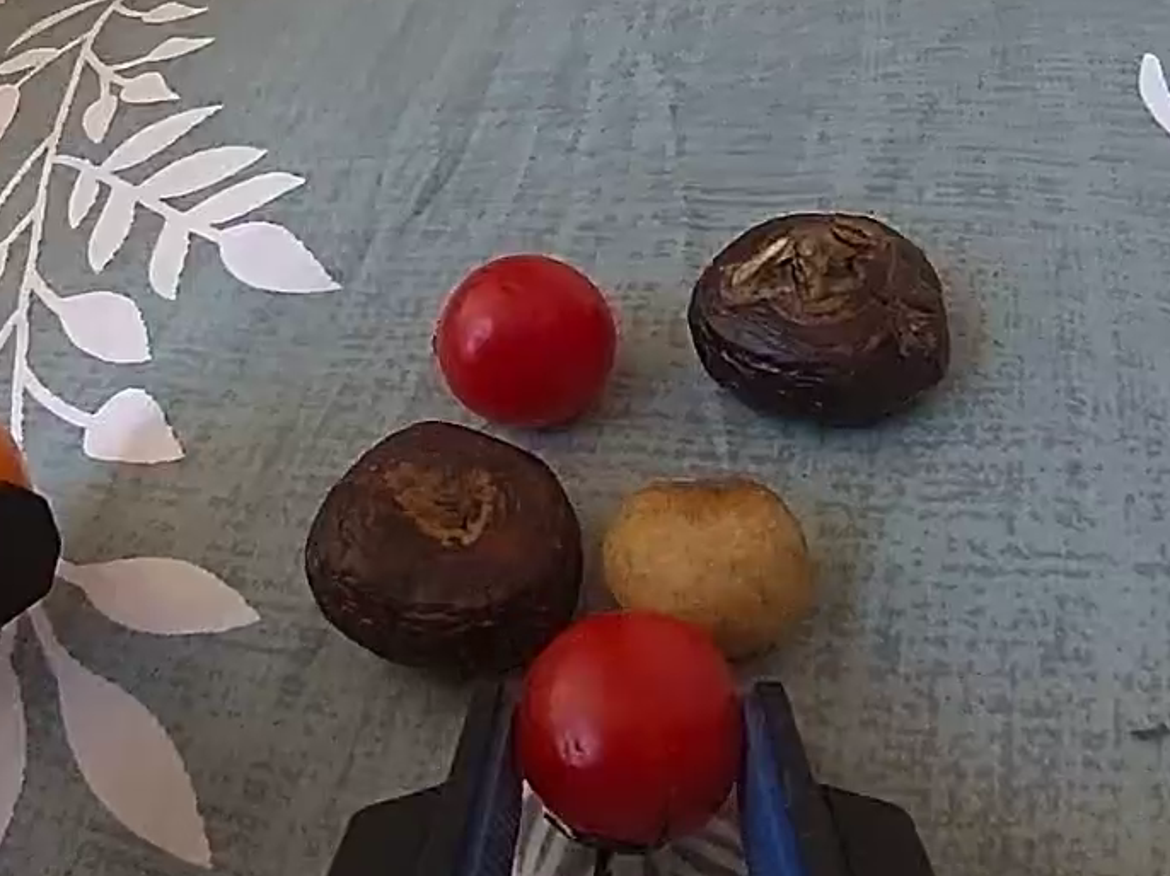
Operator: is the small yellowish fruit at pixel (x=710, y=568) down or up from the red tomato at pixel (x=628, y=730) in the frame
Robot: up
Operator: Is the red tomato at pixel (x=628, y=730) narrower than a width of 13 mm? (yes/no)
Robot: no
